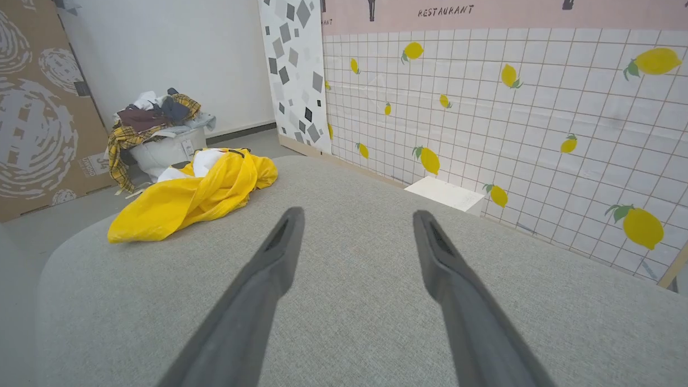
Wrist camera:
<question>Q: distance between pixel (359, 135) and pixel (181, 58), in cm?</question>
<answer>122.5</answer>
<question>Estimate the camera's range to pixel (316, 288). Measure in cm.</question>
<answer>29.1</answer>
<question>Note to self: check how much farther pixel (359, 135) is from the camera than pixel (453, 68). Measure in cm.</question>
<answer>40.8</answer>
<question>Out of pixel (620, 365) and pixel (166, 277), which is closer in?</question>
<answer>pixel (620, 365)</answer>
